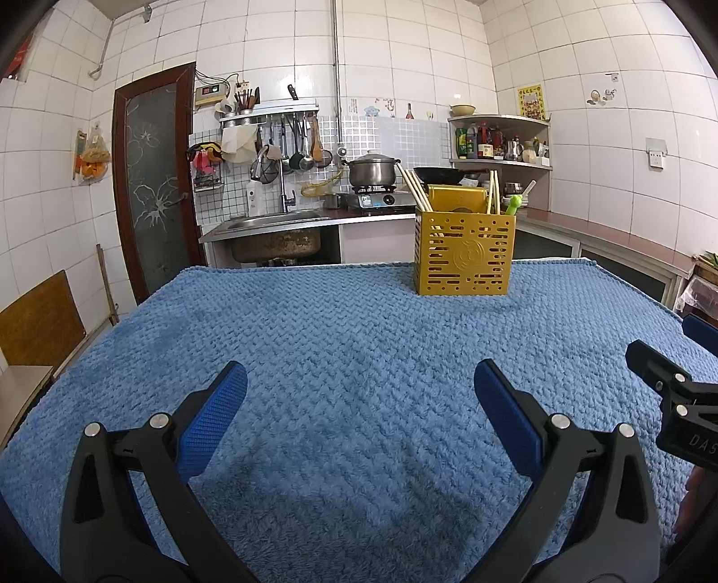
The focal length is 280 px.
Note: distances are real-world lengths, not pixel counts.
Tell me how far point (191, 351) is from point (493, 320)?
388 millimetres

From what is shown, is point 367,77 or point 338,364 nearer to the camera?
point 338,364

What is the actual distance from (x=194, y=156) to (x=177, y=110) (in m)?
0.410

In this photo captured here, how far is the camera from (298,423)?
201 mm

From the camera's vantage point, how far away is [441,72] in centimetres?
154.1

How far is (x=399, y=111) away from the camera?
159.3 centimetres

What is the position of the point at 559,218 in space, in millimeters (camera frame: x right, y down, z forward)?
(1127, -379, 1222)

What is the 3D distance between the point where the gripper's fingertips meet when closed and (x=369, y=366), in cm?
14.5

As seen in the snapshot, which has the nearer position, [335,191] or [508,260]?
[508,260]

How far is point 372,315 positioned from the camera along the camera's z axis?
1.208 feet

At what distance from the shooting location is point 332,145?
156.3 centimetres

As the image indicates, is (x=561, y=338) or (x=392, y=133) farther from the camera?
(x=392, y=133)

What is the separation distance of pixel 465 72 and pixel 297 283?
7.267 ft

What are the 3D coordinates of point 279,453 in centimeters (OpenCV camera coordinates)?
(-5.9, 12.4, 17.2)

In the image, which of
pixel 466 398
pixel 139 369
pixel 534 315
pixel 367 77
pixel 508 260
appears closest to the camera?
pixel 466 398

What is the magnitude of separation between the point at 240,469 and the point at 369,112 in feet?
6.182

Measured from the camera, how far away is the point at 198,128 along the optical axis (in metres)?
1.295

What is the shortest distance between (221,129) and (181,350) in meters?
1.538

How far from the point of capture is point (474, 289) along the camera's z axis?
1.352ft

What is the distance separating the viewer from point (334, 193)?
1.620 meters

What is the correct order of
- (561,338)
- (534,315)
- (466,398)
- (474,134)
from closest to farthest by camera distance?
(466,398), (561,338), (534,315), (474,134)

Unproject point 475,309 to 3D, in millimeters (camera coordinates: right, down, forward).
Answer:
(163, 33, 365)

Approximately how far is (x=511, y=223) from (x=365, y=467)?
0.376 metres

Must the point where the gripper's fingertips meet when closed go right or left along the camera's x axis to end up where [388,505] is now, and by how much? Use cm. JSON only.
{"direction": "right", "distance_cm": 1.9}

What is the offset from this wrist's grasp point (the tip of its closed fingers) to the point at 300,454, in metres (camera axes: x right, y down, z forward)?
(-0.042, 0.088, 0.042)

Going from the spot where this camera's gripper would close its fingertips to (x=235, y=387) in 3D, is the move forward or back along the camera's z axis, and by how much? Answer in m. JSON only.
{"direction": "back", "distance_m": 0.037}

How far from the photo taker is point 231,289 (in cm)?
47.3
